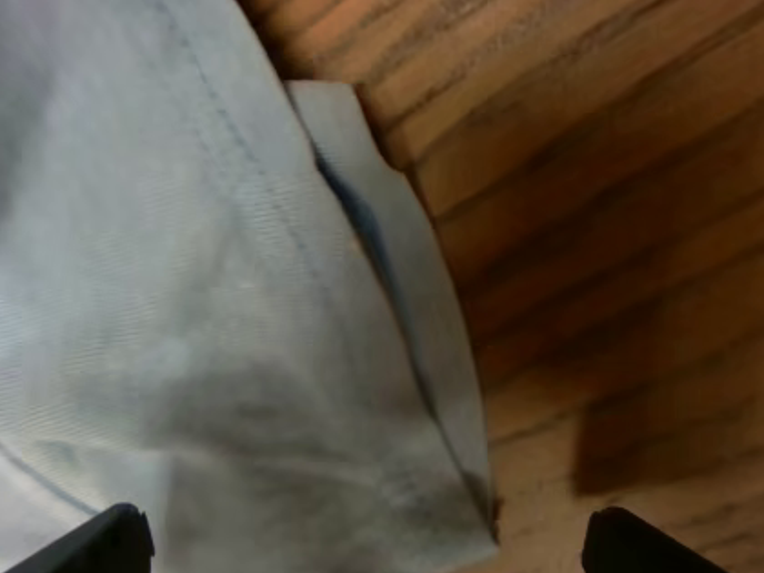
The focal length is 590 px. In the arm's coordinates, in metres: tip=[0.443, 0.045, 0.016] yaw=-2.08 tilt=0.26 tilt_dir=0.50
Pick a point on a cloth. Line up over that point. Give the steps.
Cloth: pixel (102, 321)
Where the gripper would land: (390, 468)
Error right in the picture ≈ -0.055 m
Error up in the picture ≈ 0.028 m
Picture right, in the arm's axes = (cos(yaw), sin(yaw)) = (cos(-2.08), sin(-2.08)) = (-0.487, -0.873)
Picture up, in the arm's axes = (-sin(yaw), cos(yaw)) = (0.873, -0.487)
Move = error right × picture right + error up × picture up = -0.055 × (-0.487, -0.873) + 0.028 × (0.873, -0.487) = (0.051, 0.034) m
Goal = tip + move = (0.443, 0.045) + (0.051, 0.034) = (0.494, 0.079) m
Distance to move = √(0.051² + 0.034²) = 0.061 m
Lined up before the move (within 0.02 m)? 0.061 ≥ 0.02, so no
